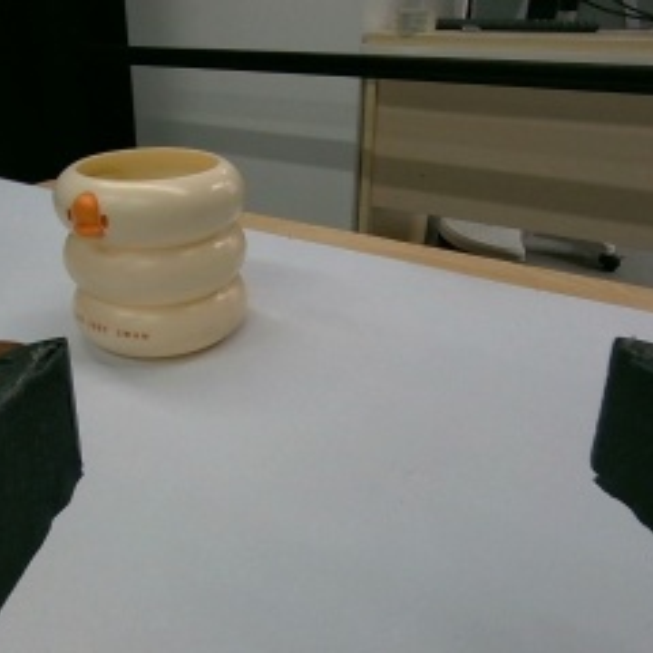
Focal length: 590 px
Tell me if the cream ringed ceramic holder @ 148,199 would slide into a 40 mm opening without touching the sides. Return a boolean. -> False
